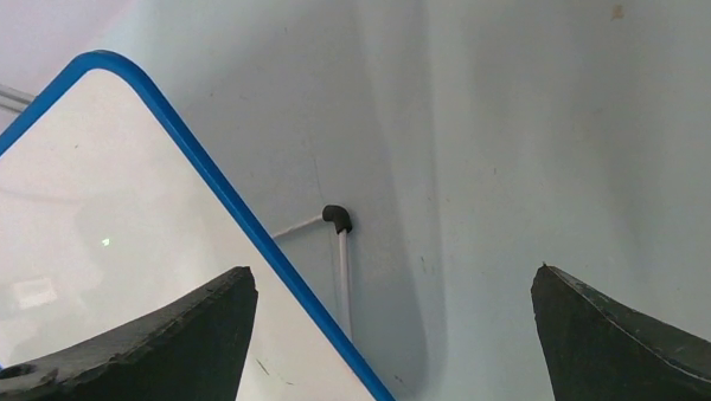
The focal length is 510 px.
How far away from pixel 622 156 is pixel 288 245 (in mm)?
219

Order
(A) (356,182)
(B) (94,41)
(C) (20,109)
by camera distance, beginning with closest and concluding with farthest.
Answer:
(A) (356,182), (B) (94,41), (C) (20,109)

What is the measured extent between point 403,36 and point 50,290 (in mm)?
252

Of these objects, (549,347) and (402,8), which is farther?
(402,8)

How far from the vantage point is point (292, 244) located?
13.82 inches

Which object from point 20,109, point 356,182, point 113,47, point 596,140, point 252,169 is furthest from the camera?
point 20,109

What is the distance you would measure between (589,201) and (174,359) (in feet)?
0.615

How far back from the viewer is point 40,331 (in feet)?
1.020

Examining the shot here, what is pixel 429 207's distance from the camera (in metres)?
0.280

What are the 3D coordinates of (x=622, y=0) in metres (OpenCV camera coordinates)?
(0.128, -0.096, 0.235)

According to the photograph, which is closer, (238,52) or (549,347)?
(549,347)

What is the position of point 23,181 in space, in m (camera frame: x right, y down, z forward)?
(-0.143, -0.008, 0.230)

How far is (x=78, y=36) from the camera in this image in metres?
0.810

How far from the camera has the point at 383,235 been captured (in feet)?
0.978

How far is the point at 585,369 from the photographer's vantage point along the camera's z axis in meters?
0.102

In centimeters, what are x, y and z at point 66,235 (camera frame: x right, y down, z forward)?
(-13.1, 1.6, 24.2)

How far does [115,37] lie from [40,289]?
1.734 ft

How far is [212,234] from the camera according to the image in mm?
199

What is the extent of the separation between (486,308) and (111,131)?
0.578ft

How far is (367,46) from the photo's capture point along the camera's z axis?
353 millimetres

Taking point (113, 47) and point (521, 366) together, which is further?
point (113, 47)

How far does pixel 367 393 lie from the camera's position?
8.40 inches

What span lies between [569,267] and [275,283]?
0.417ft
